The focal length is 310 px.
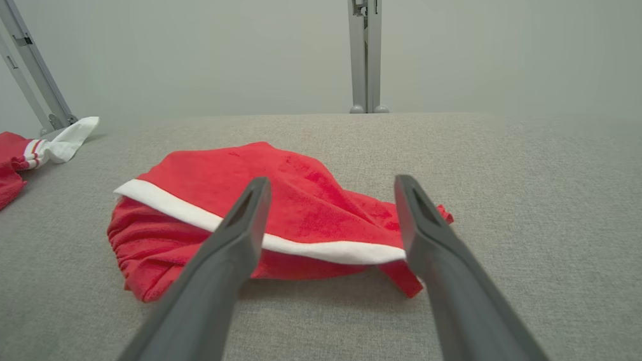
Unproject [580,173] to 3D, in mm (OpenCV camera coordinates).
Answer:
(272, -7, 322)

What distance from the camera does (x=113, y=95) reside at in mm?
974

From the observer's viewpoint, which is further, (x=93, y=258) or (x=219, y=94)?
(x=219, y=94)

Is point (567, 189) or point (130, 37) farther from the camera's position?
point (130, 37)

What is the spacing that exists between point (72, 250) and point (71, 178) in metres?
0.153

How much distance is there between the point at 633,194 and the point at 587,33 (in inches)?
21.91

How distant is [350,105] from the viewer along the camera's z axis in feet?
2.804

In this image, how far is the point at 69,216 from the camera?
1.121 feet

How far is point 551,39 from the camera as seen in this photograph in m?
0.661

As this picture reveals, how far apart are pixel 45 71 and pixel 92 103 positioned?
0.537ft

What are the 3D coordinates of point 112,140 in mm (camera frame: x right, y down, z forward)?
(-335, -65, 495)

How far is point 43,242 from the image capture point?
314 millimetres

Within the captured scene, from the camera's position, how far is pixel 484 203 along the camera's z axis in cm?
29.6

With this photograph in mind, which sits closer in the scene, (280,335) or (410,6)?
(280,335)

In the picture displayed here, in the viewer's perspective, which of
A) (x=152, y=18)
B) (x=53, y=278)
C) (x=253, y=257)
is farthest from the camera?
(x=152, y=18)

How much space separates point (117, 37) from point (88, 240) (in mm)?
798

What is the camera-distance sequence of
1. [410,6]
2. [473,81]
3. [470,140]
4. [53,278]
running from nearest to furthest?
[53,278], [470,140], [410,6], [473,81]

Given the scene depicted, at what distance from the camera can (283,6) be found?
736 mm

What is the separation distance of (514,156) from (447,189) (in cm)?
10.9

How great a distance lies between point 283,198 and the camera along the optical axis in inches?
8.82

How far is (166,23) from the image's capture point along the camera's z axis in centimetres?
81.0

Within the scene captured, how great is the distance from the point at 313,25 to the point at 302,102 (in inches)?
8.15

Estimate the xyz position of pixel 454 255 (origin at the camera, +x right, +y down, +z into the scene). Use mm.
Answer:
(33, 18, 78)
